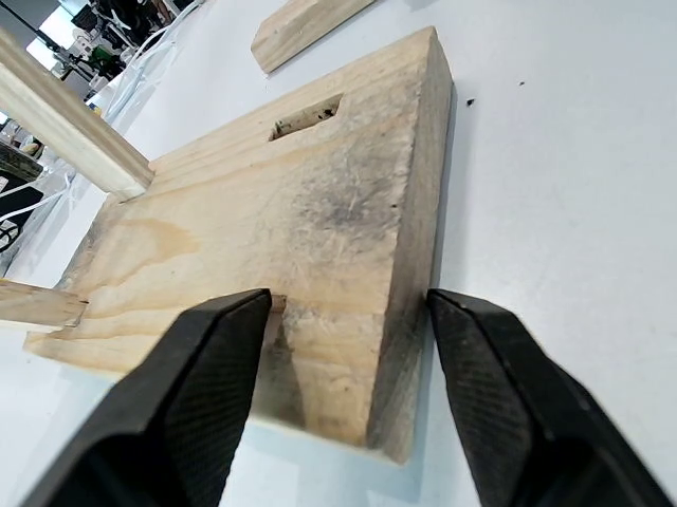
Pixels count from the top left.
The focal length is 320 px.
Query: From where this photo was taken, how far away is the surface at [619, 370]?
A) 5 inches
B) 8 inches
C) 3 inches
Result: C
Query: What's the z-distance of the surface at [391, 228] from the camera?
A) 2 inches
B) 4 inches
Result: B
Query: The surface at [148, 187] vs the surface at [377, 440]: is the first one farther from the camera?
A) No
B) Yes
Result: B
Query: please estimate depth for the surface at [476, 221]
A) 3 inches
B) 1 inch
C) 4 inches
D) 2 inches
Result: C
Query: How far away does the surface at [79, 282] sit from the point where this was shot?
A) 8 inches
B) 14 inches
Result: A
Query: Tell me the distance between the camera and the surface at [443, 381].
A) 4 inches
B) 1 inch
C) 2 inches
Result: A
